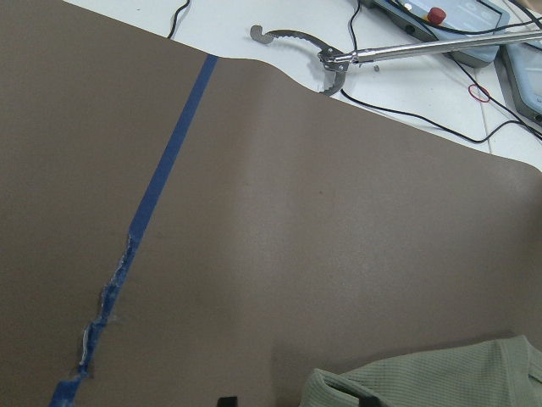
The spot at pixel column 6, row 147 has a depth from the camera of 26.0 centimeters.
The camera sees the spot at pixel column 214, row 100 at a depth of 33.5 centimeters.
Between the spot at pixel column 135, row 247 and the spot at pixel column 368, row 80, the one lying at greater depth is the spot at pixel column 368, row 80.
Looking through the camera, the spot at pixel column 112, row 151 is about 28.2 centimeters away.
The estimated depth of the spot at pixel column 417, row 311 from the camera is 28.3 centimeters.
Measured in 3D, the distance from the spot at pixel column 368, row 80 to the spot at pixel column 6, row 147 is 48.5 centimeters.
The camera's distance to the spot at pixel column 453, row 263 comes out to 31.6 centimeters.
